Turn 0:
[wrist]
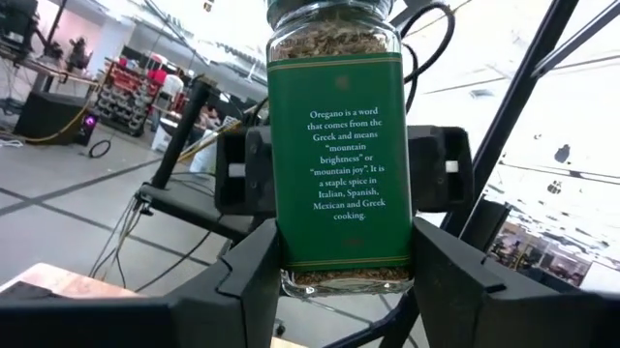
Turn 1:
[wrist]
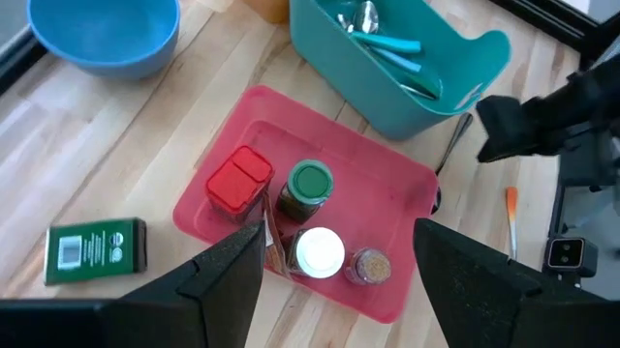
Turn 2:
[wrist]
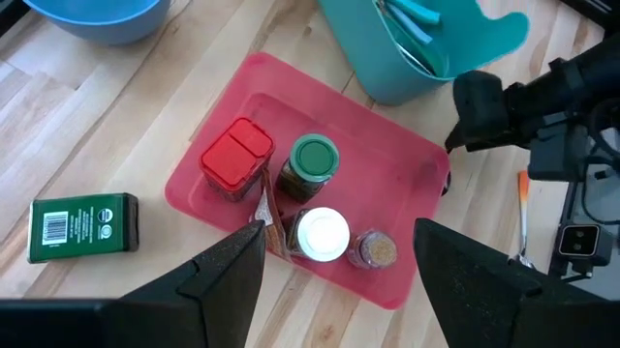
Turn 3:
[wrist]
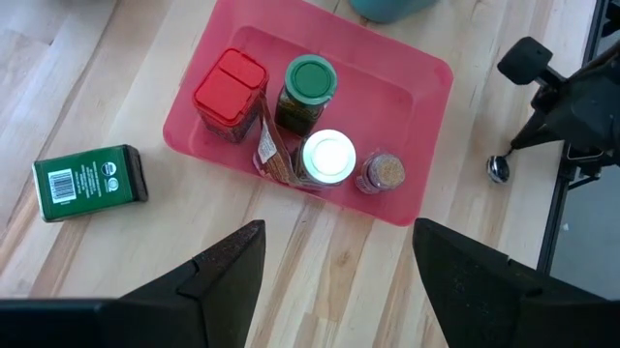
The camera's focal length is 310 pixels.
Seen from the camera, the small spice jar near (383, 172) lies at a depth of 32 cm.
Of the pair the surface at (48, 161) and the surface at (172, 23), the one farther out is the surface at (172, 23).
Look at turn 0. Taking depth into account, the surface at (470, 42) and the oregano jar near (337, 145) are 472 cm apart.
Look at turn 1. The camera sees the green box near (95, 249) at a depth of 31 cm.
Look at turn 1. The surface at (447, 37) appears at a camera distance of 44 cm.
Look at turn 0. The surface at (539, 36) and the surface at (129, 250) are 290 cm apart.
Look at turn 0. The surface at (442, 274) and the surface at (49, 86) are 536 cm apart.
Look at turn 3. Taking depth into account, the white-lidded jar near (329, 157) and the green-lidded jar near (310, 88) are 6 cm apart.
